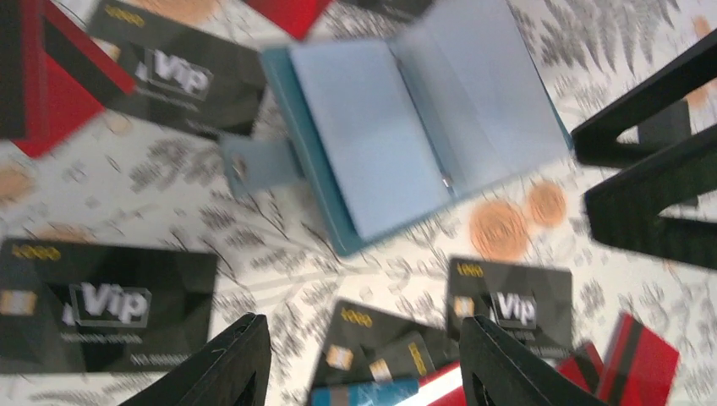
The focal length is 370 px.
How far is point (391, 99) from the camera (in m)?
0.184
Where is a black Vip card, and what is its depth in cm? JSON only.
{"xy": [106, 306], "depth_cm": 15.5}
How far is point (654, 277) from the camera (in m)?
0.244
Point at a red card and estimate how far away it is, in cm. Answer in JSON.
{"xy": [641, 367], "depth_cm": 22.8}
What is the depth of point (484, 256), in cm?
21.0
